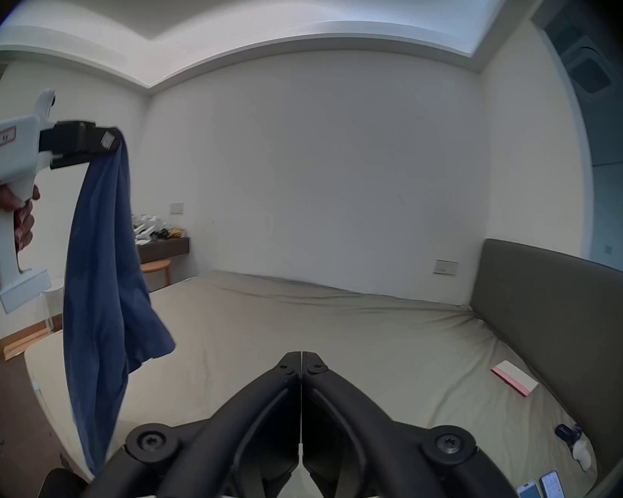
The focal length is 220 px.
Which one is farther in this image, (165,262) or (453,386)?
(165,262)

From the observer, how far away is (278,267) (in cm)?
154.6

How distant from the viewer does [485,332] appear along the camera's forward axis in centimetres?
88.4

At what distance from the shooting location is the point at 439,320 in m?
1.049

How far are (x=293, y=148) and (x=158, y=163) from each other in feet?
4.618

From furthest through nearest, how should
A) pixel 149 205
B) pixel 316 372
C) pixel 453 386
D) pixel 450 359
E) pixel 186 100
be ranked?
pixel 149 205
pixel 186 100
pixel 450 359
pixel 453 386
pixel 316 372

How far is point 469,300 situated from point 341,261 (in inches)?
39.58

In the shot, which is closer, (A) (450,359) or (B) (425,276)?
(A) (450,359)

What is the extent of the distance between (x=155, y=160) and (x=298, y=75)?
1555 mm

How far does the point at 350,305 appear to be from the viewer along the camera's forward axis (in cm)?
120.4

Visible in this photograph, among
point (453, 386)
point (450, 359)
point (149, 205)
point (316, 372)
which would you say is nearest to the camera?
point (316, 372)

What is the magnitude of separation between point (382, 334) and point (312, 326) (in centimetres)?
31.9

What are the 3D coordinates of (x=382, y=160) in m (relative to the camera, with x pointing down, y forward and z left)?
(-0.586, 1.307, -0.471)

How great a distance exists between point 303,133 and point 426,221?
3.370 ft

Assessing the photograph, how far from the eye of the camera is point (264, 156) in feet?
4.814

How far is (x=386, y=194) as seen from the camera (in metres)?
1.332

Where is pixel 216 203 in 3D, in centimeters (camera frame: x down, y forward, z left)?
(-37.4, 159.1, 75.1)

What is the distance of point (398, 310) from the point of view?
117.6cm

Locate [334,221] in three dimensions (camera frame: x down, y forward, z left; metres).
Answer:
(-0.181, 1.424, -0.153)

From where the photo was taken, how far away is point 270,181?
148.0cm

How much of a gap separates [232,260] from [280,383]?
166.0 centimetres

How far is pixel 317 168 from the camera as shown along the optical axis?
1.404 m

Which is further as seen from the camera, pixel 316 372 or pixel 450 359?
pixel 450 359
